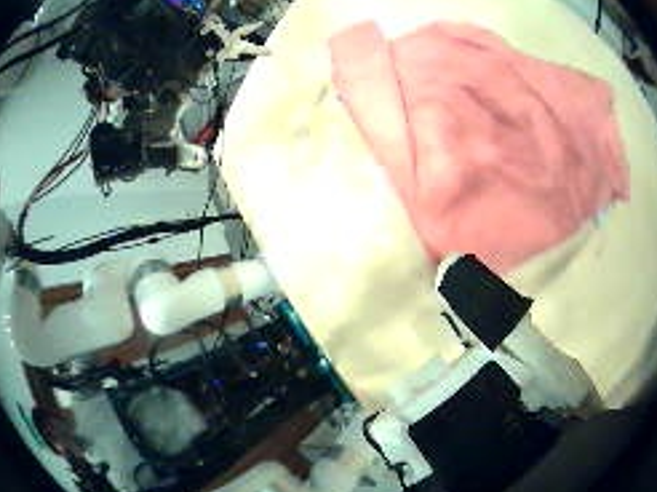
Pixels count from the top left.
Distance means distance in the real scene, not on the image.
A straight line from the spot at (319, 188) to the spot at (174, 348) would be 159 centimetres long.
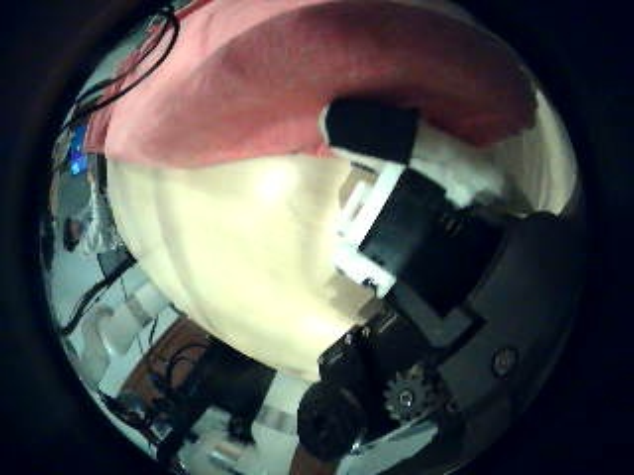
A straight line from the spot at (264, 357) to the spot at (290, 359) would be 7 centimetres long.
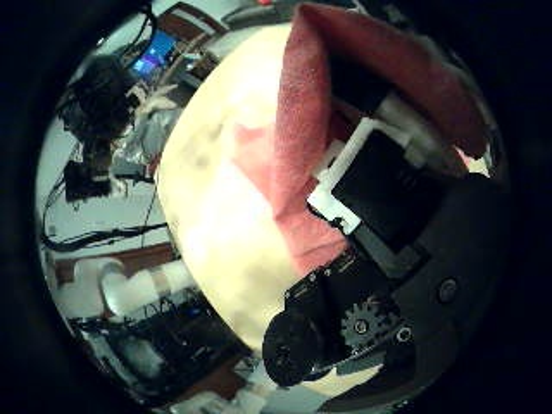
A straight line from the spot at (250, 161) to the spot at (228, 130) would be 10 centimetres long.
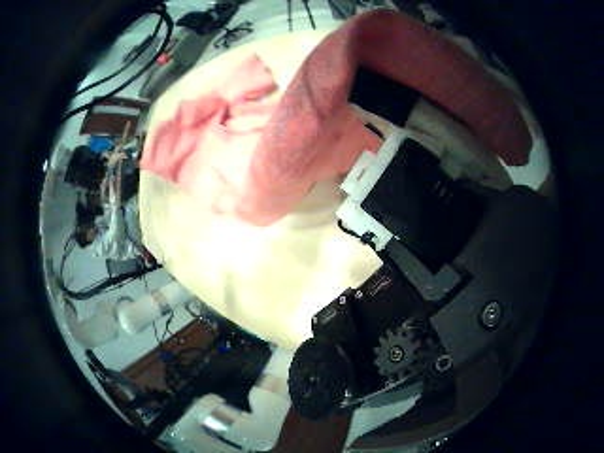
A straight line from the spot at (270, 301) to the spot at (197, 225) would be 25 centimetres long.
